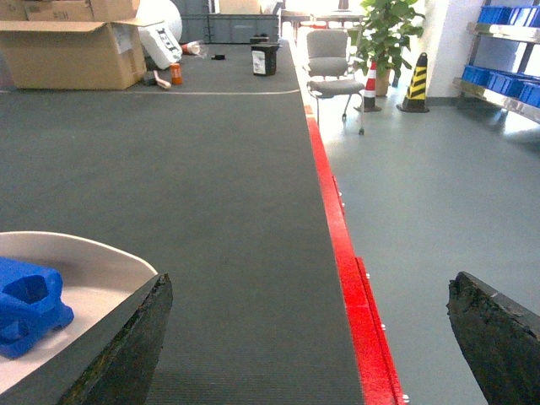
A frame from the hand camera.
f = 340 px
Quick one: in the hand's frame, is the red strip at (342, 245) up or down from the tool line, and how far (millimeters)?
244 down
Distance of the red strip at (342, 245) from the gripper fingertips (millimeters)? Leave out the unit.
440
